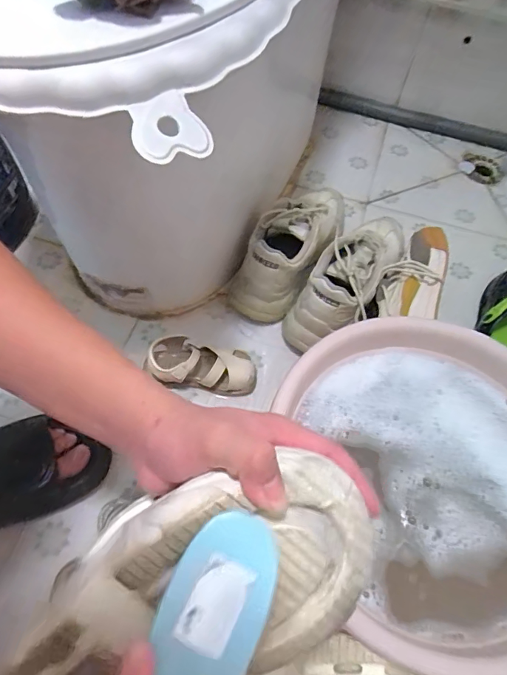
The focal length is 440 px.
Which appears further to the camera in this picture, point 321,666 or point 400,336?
point 400,336

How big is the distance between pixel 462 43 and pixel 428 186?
287 mm

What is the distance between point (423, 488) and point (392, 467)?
3.9 centimetres

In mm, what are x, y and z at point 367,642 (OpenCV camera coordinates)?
(96, 256, 369)

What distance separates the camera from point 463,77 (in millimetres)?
957

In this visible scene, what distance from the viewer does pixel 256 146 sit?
1.371 meters

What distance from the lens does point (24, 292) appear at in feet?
0.951

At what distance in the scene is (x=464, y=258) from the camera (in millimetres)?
788

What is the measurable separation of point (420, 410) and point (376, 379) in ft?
0.202

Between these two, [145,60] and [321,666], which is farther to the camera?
[321,666]

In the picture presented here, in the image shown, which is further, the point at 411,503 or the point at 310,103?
the point at 310,103

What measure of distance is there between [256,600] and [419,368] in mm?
407

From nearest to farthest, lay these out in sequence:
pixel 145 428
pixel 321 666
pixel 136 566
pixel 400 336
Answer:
1. pixel 136 566
2. pixel 145 428
3. pixel 321 666
4. pixel 400 336

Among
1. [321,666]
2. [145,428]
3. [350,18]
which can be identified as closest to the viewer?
[145,428]

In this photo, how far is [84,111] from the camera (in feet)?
1.036

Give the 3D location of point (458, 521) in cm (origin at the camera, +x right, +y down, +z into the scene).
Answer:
(21.6, 19.4, 46.5)

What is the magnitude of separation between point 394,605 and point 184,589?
300 millimetres

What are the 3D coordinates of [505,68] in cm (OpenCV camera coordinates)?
(51.2, -54.7, 89.4)

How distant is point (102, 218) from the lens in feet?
2.055

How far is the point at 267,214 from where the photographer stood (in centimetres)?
65.6

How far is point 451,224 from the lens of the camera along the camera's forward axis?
83.9cm

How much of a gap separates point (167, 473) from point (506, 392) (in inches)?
17.60

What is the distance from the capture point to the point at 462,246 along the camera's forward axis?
807 mm
